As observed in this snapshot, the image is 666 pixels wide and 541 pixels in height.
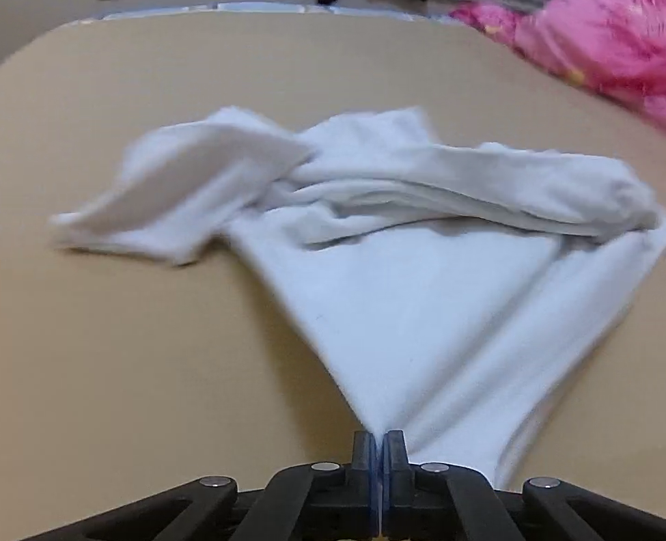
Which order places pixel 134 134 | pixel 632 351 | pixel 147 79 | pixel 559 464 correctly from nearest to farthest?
1. pixel 559 464
2. pixel 632 351
3. pixel 134 134
4. pixel 147 79

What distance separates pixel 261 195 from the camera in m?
0.386

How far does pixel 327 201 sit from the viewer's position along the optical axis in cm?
36.7

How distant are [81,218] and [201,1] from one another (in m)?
1.692

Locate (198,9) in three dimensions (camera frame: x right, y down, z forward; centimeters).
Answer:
(-37.4, -70.8, 121.5)

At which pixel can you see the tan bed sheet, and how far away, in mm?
(54, 378), 268 mm

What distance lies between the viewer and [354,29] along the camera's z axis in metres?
1.079

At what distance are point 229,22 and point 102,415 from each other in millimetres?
1049

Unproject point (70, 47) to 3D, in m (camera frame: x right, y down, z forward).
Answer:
(-0.570, -0.489, 0.914)

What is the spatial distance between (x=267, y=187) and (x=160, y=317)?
0.431ft

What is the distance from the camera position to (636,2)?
931 mm

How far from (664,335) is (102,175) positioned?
1.731 feet

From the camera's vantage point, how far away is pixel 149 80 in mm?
700

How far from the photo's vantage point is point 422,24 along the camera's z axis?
1.260m

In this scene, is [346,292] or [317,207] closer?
[346,292]

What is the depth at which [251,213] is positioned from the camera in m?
0.383

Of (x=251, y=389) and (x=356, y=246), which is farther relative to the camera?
(x=356, y=246)

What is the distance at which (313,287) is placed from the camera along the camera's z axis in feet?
1.007

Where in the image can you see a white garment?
[429,289]
